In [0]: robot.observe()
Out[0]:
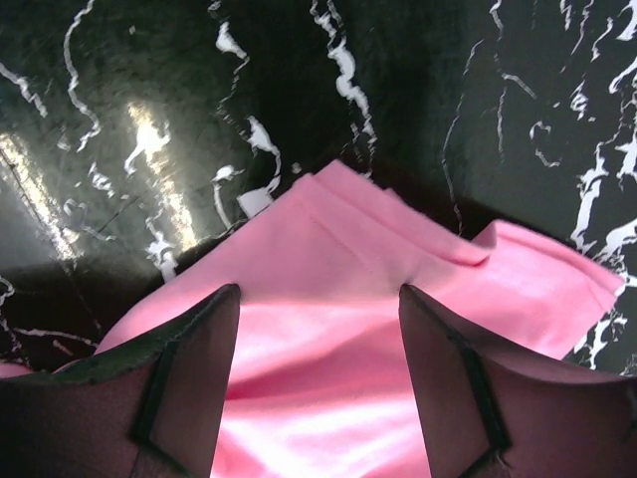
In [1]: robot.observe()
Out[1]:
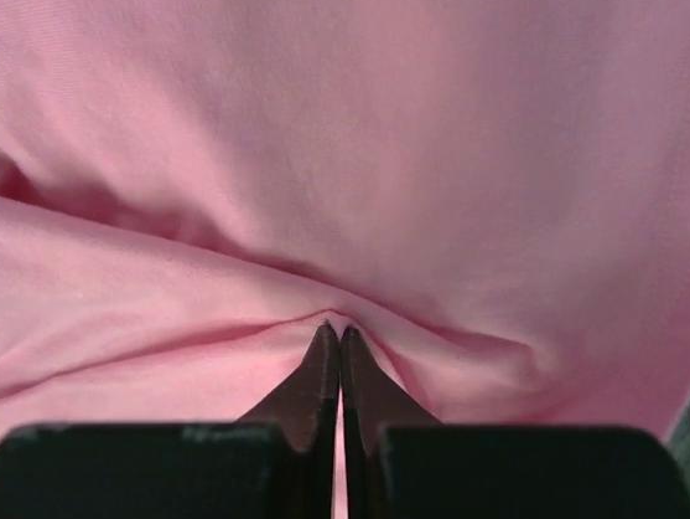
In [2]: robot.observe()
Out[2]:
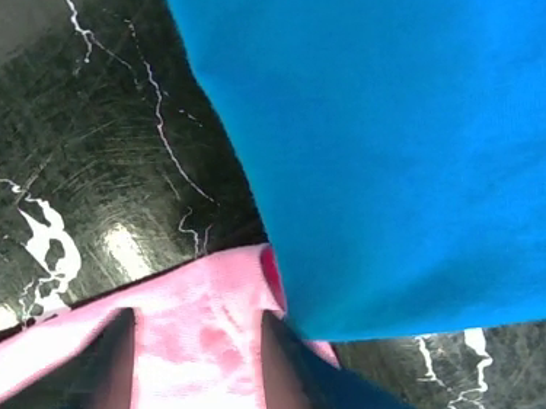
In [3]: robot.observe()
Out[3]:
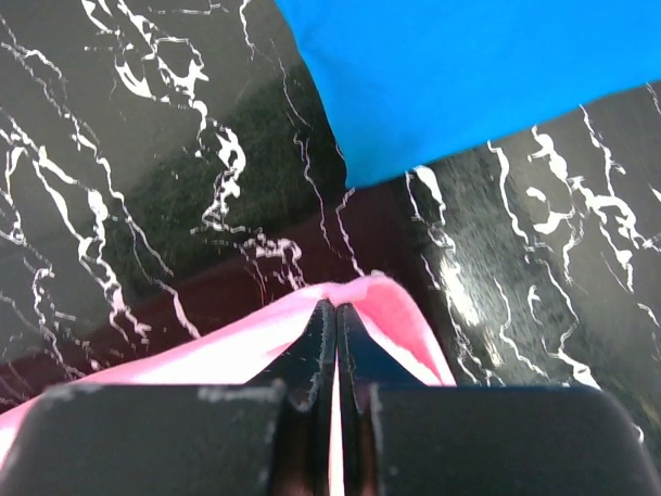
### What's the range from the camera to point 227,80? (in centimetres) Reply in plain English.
Roughly 26 centimetres.

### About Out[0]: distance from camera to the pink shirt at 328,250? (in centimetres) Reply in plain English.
Looks like 16 centimetres.

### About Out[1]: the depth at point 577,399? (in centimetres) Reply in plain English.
Somewhere near 15 centimetres.

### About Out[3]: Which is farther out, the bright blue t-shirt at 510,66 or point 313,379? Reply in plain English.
The farther one is the bright blue t-shirt at 510,66.

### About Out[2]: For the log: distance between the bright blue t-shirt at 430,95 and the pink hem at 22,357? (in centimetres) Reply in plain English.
approx 15 centimetres

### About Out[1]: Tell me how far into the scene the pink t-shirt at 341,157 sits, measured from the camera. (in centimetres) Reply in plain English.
Close to 12 centimetres.

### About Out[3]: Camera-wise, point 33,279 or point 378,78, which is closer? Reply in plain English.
Point 378,78 is closest.

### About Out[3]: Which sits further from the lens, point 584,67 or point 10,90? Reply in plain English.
The farther one is point 10,90.

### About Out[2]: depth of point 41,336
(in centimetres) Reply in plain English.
It's 18 centimetres away.

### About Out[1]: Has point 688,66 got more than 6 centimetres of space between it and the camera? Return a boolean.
true

